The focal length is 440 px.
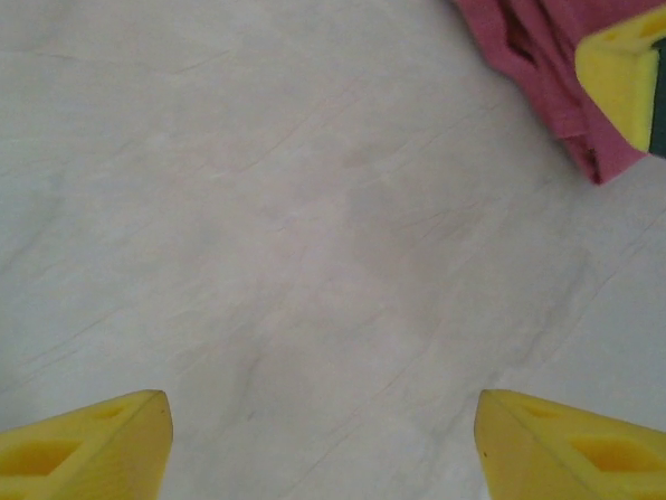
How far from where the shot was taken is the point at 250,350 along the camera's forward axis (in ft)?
0.759

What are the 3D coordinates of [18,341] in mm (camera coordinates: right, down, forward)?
(-154, 45, 208)

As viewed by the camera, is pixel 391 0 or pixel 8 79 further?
pixel 391 0

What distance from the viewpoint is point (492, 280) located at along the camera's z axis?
0.881 ft

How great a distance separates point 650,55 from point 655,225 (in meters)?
0.231

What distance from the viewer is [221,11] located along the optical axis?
0.856 feet

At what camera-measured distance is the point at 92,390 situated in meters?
0.212

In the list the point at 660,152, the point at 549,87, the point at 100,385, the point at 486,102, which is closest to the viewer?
the point at 660,152

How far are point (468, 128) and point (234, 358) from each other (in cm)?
20.2

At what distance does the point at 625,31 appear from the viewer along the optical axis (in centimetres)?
13.3

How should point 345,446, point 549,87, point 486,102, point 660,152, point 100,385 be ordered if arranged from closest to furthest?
point 660,152
point 100,385
point 345,446
point 549,87
point 486,102

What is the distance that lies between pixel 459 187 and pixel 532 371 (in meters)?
0.119

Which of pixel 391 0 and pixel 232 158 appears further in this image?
pixel 391 0

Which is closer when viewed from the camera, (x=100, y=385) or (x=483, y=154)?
(x=100, y=385)

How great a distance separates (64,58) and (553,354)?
331mm

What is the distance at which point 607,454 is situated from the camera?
0.073m

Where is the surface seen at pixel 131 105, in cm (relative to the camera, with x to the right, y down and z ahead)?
(-11.3, -8.0, 24.0)

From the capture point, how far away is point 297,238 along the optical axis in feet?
0.811

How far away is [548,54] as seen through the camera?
0.260 meters

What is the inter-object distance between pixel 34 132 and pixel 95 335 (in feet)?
0.370

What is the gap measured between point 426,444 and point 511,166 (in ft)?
0.586

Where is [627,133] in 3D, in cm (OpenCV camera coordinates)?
(9.3, -3.7, 13.9)

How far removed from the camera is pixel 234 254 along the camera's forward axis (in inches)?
9.37
